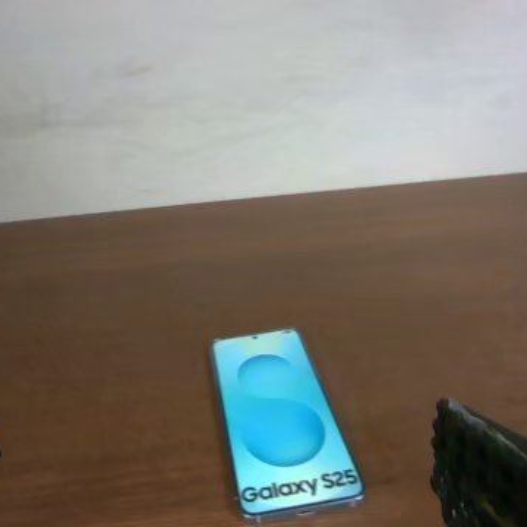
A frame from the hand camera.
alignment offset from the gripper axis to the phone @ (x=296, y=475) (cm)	right by 4.7 / down by 15.2
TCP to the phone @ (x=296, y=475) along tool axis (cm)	11.7
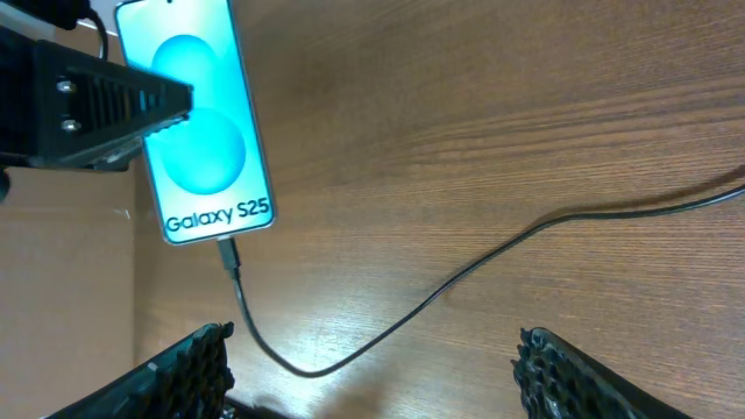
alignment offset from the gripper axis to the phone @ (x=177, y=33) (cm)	left by 11.3 / up by 7.3
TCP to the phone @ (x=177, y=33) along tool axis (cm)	16.9
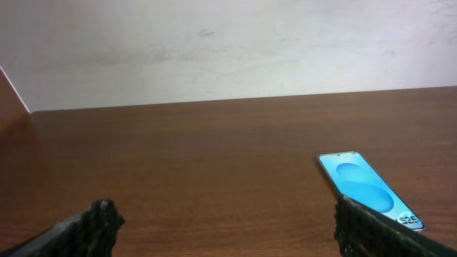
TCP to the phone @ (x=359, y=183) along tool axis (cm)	18.8
